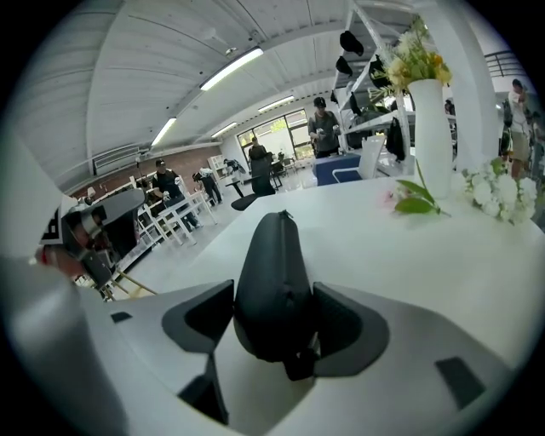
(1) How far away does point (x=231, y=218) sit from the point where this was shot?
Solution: around 2.847 m
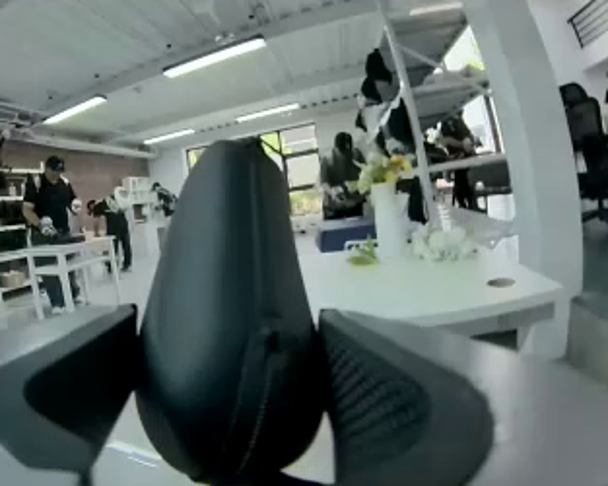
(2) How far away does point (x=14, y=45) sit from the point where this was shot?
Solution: around 1.605 m
